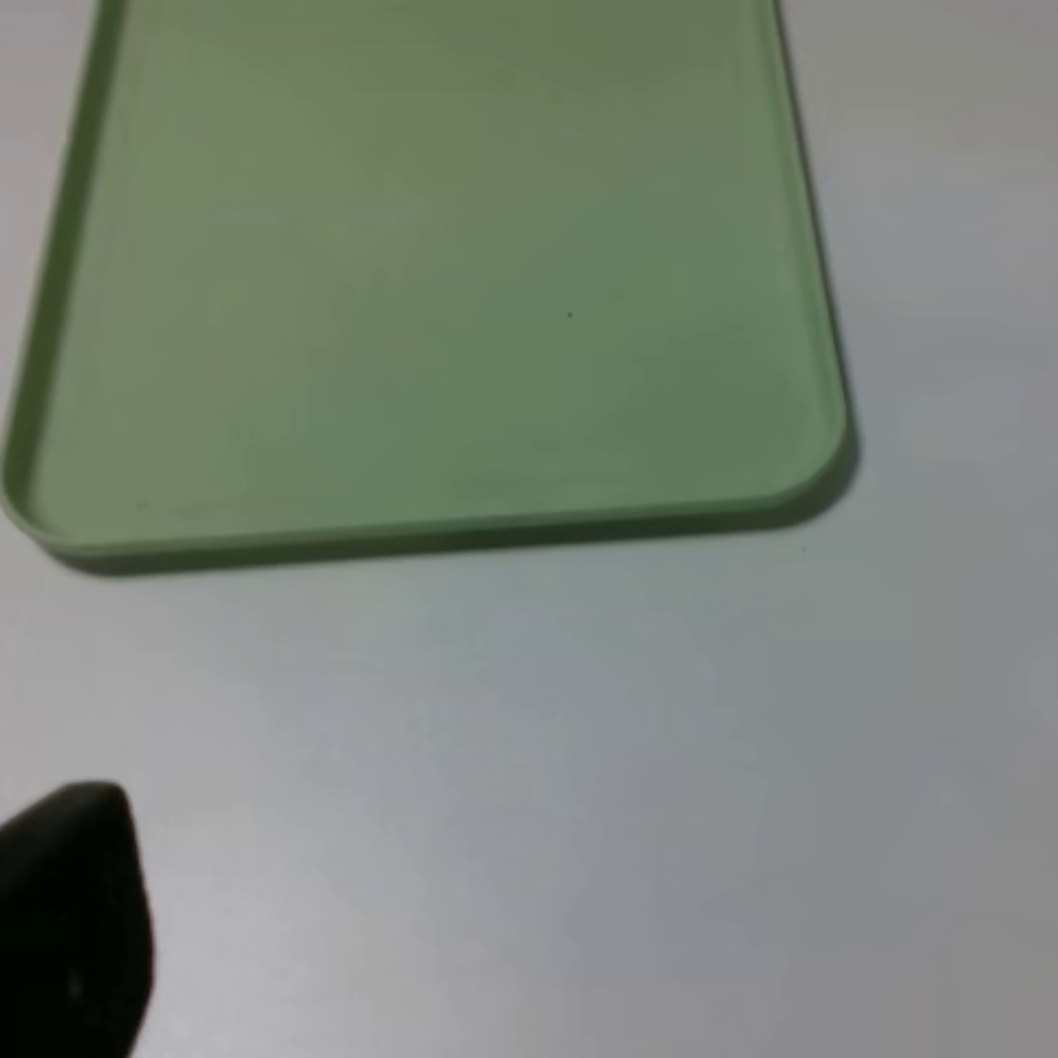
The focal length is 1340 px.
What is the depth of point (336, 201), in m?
0.50
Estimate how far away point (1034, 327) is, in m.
0.46
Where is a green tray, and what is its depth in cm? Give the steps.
Location: (435, 265)
Opposite edges: (38, 286), (827, 286)
Apparent span = 827 - 38 = 789 px
Real span ≈ 27.5 cm
Distance from the camera = focal length · real span / apparent span = 1340 · 27.5 / 789 = 46.7 cm
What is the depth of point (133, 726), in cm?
39.3
